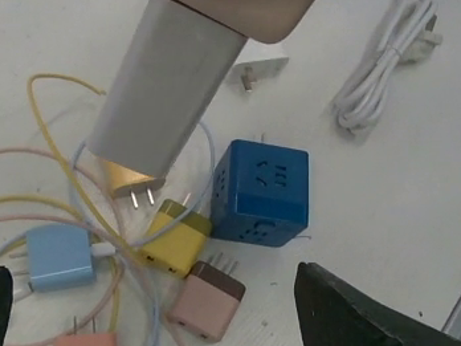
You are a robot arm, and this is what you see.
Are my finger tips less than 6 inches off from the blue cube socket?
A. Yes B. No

B.

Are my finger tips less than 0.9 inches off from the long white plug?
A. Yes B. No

B.

